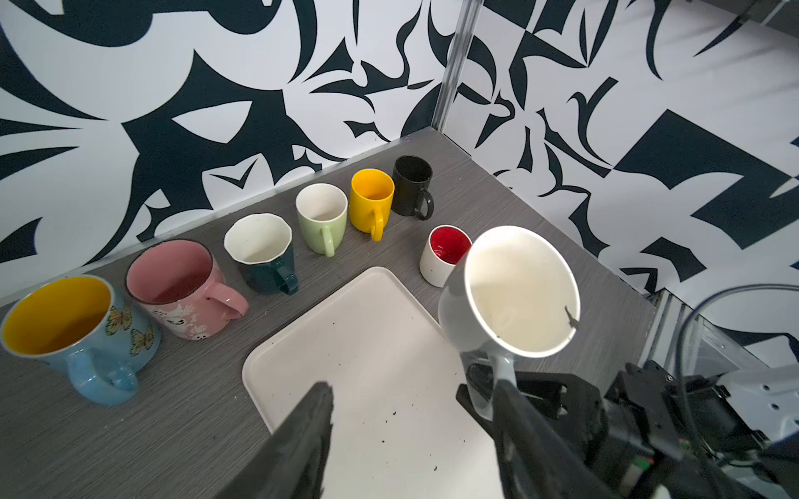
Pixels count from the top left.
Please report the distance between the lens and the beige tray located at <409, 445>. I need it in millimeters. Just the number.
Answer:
382
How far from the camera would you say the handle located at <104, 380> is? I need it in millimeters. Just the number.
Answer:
287
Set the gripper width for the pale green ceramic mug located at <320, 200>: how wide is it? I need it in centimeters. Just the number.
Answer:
7.4
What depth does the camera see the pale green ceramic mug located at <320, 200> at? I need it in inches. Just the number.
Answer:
19.4
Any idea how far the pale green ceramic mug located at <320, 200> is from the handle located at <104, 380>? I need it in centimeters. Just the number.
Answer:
32.7
